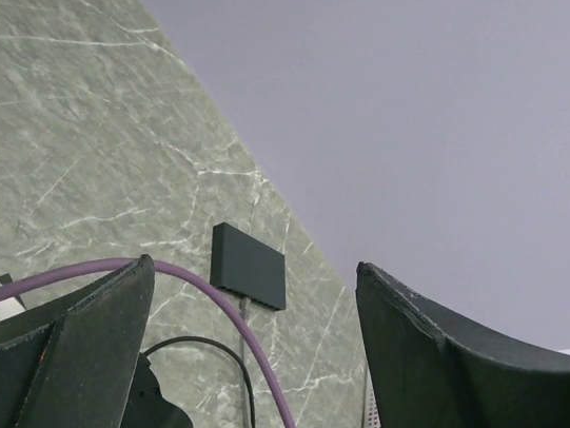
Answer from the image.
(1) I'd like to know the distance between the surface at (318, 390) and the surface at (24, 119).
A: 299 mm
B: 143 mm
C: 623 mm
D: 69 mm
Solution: C
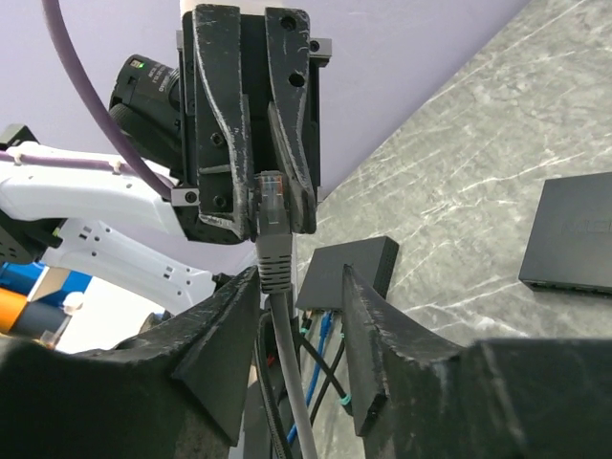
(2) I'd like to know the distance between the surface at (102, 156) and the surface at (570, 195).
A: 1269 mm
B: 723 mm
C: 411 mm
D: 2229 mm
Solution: C
